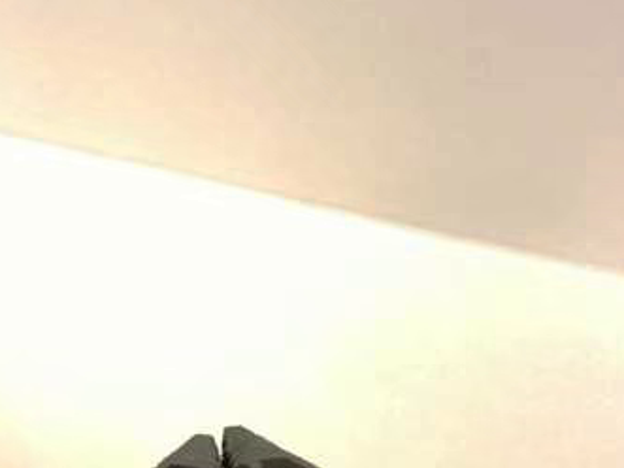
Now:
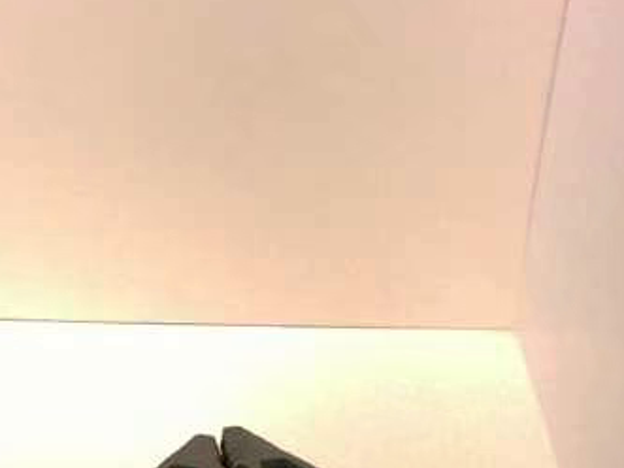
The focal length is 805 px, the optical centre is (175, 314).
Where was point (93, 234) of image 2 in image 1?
[207, 85]
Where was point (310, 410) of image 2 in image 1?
[430, 363]
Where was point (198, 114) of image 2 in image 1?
out of view
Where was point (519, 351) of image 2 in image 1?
out of view
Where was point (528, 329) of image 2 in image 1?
out of view
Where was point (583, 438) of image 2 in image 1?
out of view
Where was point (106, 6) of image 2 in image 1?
out of view
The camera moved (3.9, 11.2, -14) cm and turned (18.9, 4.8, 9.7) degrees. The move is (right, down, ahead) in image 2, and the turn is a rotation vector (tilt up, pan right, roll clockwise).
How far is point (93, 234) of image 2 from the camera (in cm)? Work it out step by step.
Same point in image 1: (207, 85)
Lens distortion: small
Corrected for the turn = (207, 85) rotated by (-18.9, -4.8, -9.7) degrees = (124, 359)
Parallax in y = 359 - 234 = 125 px
Pixels from centre = 359 - 314 = 45 px
Depth = (focal length * move down - pixels from centre * move ahead) / parallax = (805 * 11.2 - 45 * (-14)) / 125 = (9016 - (-630)) / 125 = 9646 / 125 = 77.2 cm
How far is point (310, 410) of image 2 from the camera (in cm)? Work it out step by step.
Same point in image 1: (430, 363)
Lens distortion: small
Corrected for the turn = (430, 363) rotated by (-18.9, -4.8, -9.7) degrees = (400, 598)
Parallax in y = 598 - 410 = 188 px
Pixels from centre = 598 - 314 = 284 px
Depth = (focal length * move down - pixels from centre * move ahead) / parallax = (805 * 11.2 - 284 * (-14)) / 188 = (9016 - (-3976)) / 188 = 12992 / 188 = 69.1 cm
